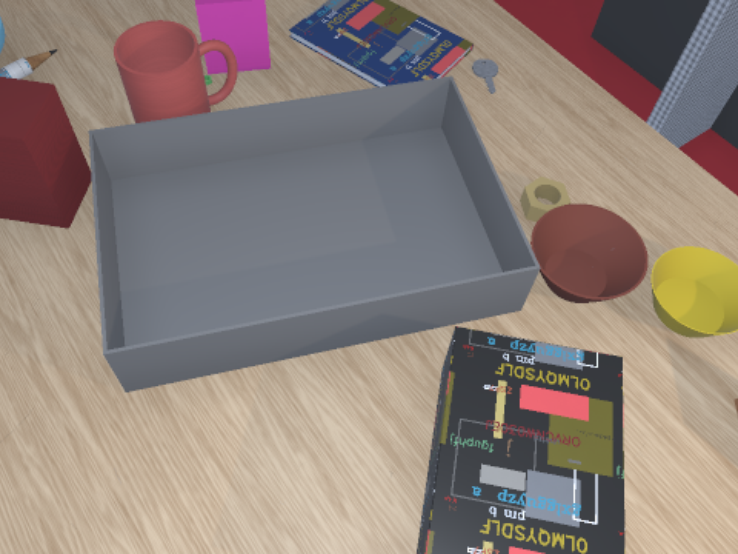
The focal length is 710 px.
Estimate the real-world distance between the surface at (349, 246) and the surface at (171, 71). 0.216 m
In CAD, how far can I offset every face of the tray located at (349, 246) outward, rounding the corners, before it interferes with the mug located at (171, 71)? 0.011 m
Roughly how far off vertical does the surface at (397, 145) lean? 90°
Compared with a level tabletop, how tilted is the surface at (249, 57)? 90°
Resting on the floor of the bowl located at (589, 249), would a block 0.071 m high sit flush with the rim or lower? No
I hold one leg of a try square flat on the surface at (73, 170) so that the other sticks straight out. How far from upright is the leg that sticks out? 90°
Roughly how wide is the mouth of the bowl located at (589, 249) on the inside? 0.094 m
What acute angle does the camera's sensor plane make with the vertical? 57°
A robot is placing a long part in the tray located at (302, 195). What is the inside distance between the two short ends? 0.331 m
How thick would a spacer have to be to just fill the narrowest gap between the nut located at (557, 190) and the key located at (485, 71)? 0.135 m
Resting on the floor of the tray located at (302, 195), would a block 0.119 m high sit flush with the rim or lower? No
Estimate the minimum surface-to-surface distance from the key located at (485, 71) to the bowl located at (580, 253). 0.191 m
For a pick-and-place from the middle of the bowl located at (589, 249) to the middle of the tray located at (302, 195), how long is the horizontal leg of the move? 0.245 m
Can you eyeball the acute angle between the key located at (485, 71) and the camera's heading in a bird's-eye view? 30°
